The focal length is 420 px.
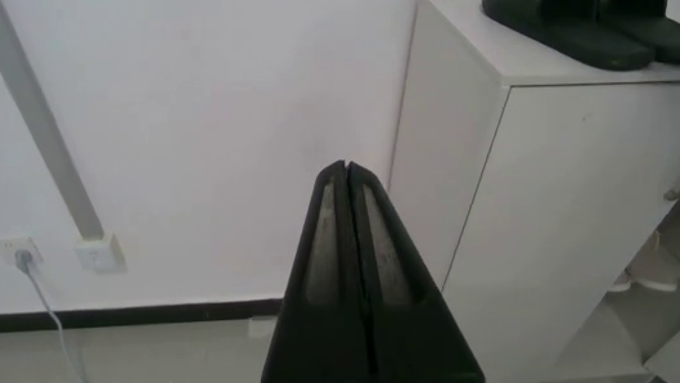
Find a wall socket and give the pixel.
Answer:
(21, 256)

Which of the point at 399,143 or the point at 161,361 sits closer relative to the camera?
the point at 399,143

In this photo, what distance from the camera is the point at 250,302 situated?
86.0 cm

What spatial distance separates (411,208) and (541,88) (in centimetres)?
29.1

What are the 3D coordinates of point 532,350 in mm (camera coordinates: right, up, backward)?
(298, -248, -669)

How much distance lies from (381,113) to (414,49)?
0.113 m

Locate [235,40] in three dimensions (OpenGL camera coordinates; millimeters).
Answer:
(-138, 198, -539)

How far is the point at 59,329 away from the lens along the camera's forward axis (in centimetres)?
79.1

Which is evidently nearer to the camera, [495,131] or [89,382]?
[495,131]

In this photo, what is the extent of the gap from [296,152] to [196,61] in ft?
0.657

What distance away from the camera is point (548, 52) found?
378mm

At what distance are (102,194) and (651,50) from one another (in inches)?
28.02

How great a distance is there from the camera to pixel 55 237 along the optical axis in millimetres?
690

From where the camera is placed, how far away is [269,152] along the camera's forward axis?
2.135 ft

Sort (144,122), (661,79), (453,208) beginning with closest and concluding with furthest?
(661,79)
(453,208)
(144,122)

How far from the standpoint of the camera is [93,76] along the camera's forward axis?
1.757 feet

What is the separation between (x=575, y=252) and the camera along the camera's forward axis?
50.2 centimetres

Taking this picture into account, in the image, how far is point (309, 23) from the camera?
0.544 metres
